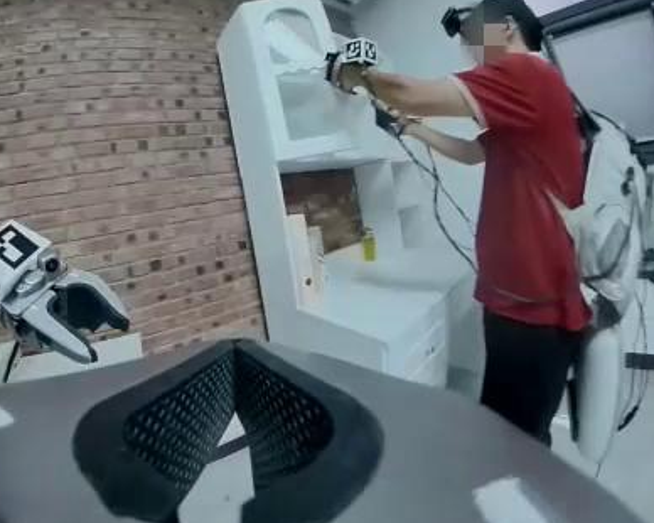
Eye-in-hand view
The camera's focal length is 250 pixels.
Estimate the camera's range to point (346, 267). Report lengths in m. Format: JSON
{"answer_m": 1.331}

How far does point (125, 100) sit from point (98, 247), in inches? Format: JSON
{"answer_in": 22.9}

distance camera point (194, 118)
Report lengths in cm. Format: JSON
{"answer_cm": 83.0}

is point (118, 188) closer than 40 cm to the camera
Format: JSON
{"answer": false}

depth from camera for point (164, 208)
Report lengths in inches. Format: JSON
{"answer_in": 31.4}

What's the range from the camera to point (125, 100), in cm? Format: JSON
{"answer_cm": 62.3}

